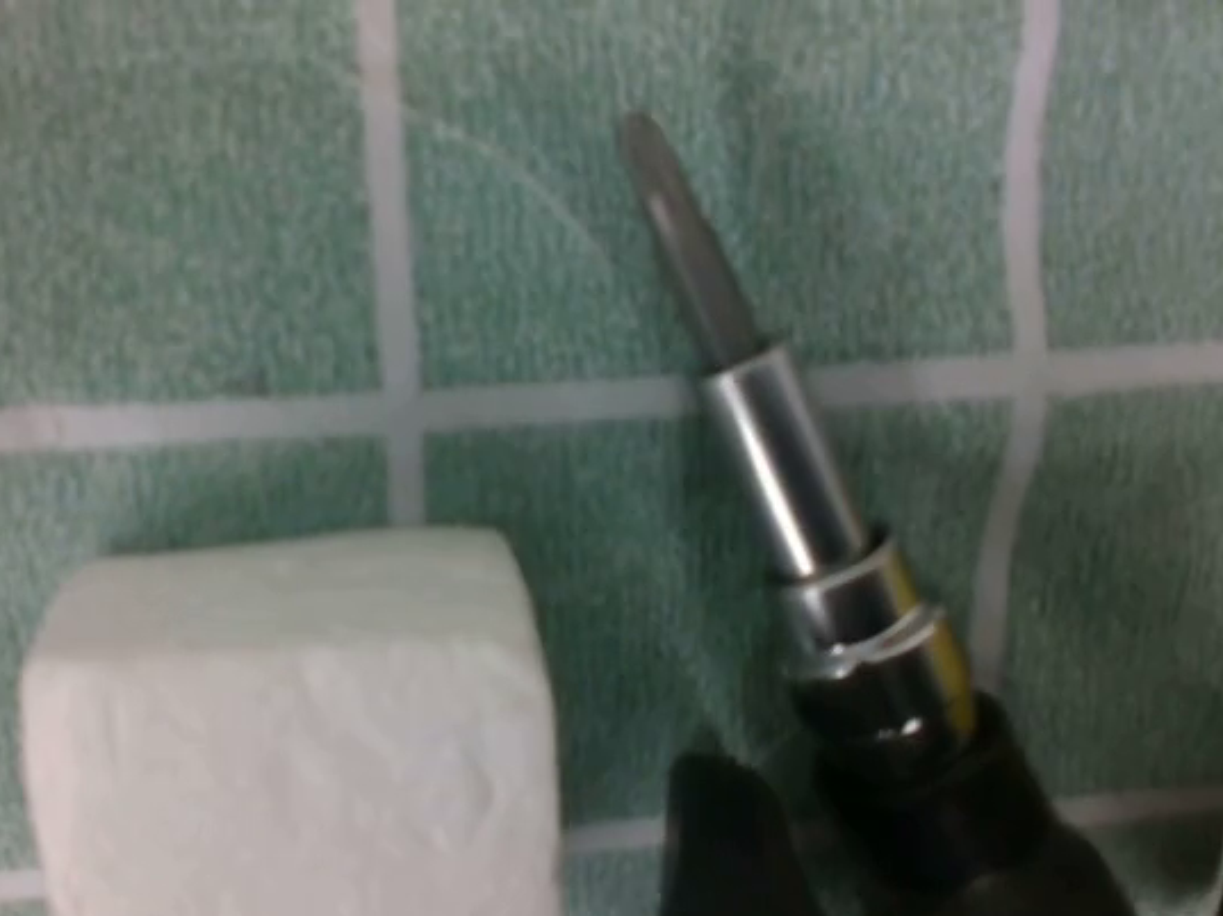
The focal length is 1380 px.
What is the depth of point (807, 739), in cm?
12.0
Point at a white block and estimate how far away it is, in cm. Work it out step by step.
Pixel: (292, 757)
Opposite edges: (37, 832), (557, 803)
Apparent size = √((557 − 37)² + (832 − 803)²) = 521 px
Real size ≈ 3.4 cm
Distance = focal length × real size / apparent size = 1380 × 3.4 / 521 = 9.0 cm
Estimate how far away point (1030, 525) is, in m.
0.12
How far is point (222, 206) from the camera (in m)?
0.10
